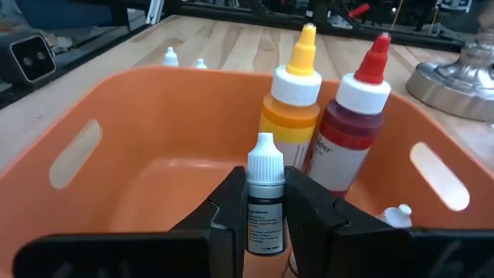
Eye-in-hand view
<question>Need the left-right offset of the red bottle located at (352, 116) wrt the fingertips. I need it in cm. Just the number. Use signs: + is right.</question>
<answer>5.0</answer>
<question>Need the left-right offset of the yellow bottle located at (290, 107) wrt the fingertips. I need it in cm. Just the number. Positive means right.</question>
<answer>1.4</answer>
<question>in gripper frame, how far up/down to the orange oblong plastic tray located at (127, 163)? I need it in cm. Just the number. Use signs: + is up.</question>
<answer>-2.4</answer>
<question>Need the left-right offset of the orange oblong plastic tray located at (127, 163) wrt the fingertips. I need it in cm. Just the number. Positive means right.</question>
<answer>-9.5</answer>
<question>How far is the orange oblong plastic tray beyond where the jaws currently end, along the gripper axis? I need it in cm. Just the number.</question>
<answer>6.4</answer>
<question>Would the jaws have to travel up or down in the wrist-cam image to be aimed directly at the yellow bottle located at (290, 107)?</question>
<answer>up</answer>
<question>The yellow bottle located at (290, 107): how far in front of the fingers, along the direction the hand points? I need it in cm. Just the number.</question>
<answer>4.1</answer>
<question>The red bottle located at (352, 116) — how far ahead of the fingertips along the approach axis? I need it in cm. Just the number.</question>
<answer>4.2</answer>
